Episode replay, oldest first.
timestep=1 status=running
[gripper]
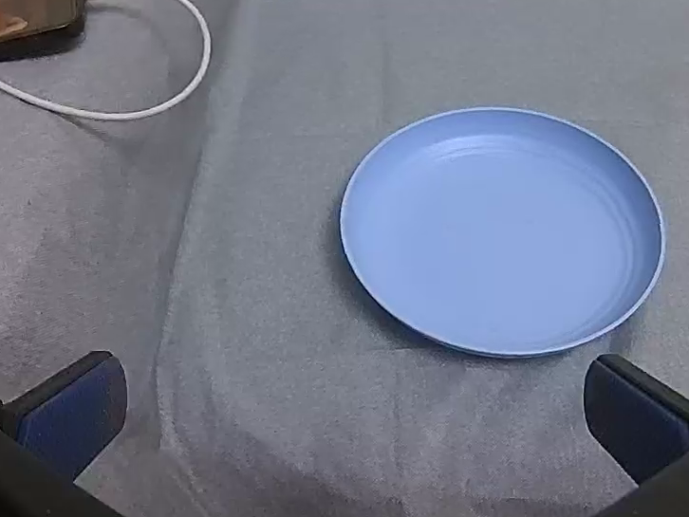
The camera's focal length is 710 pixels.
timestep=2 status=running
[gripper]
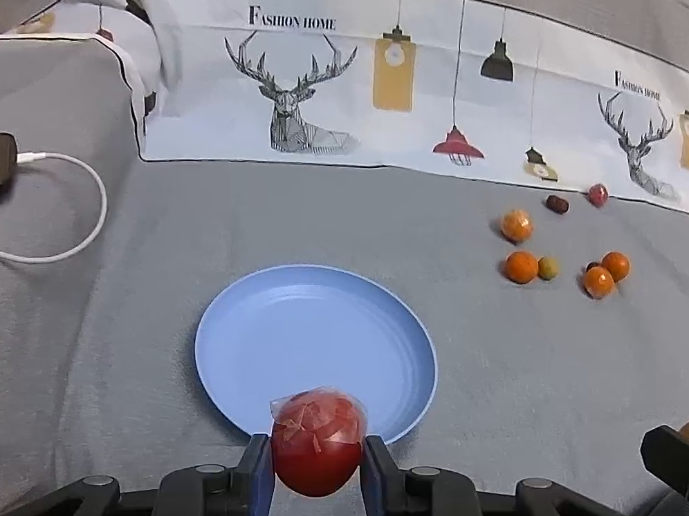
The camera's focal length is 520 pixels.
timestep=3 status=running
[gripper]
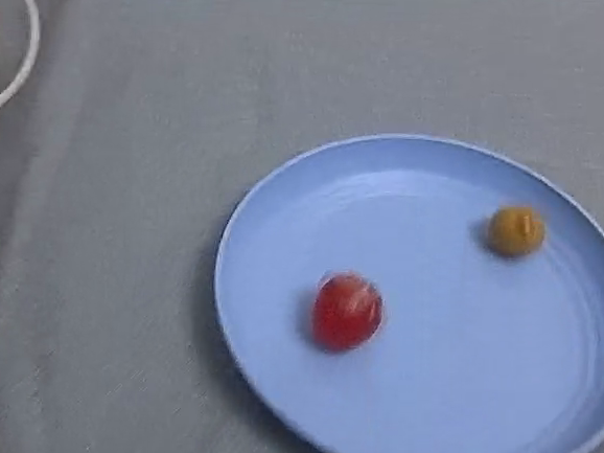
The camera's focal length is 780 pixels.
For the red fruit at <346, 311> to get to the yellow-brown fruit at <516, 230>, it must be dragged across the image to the right.
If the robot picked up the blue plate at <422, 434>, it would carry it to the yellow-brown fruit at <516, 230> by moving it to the right in the frame.
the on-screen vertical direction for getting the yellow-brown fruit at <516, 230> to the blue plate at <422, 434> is down
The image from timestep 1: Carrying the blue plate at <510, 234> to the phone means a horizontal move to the left in the frame.
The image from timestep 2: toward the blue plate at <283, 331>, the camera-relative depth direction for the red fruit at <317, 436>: farther
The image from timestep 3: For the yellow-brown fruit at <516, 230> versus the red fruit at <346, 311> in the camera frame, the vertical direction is up.
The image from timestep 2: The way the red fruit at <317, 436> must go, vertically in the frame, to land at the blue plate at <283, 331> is up.
